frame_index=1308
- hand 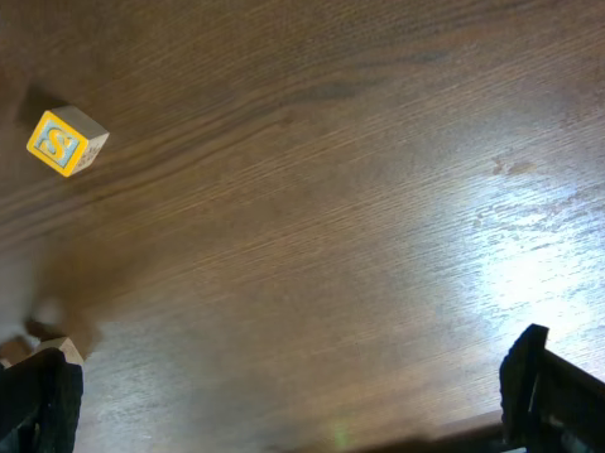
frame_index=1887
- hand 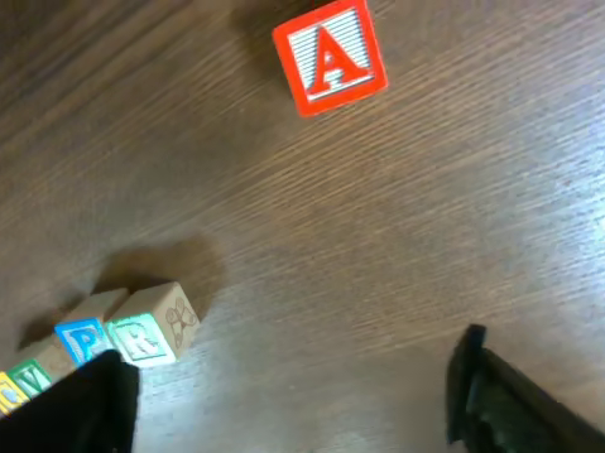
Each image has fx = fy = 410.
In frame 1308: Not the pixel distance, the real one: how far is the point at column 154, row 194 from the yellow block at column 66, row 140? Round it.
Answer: 7 cm
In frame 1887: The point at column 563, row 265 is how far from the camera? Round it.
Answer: 18 cm
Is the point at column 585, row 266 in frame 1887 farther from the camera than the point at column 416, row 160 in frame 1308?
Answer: nope
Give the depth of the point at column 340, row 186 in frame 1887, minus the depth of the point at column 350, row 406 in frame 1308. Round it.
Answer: -18 cm
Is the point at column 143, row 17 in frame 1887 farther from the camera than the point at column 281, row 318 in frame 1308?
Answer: nope
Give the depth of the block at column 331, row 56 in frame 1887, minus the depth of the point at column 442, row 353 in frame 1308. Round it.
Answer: -21 cm
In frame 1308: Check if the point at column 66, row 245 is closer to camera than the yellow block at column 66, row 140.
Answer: nope
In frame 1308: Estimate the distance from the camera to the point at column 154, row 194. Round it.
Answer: 29 cm
